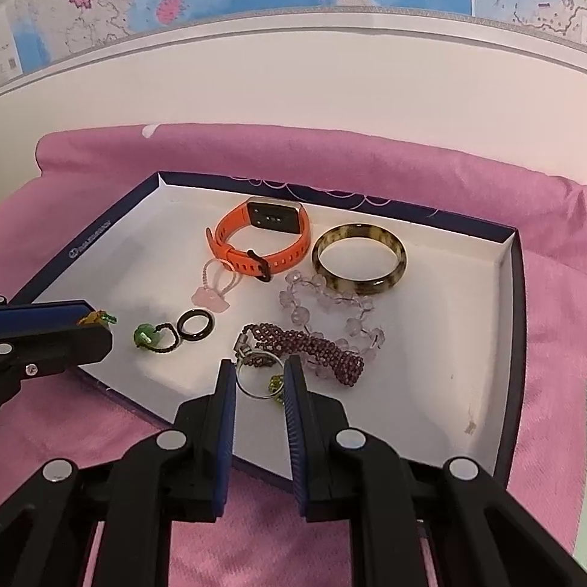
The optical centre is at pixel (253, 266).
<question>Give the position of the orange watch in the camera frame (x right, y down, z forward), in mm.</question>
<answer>(16, -44, 262)</answer>
